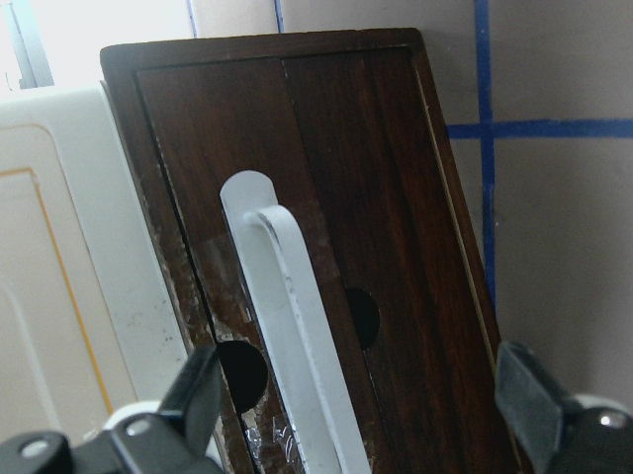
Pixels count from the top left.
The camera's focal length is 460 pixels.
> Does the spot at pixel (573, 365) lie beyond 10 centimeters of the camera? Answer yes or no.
yes
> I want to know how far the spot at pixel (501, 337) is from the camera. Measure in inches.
13 inches
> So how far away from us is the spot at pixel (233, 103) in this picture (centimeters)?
24 centimeters
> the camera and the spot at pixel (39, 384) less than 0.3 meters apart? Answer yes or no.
yes
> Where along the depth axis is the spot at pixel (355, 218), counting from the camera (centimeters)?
27 centimeters
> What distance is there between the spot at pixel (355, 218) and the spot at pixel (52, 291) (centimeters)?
16 centimeters
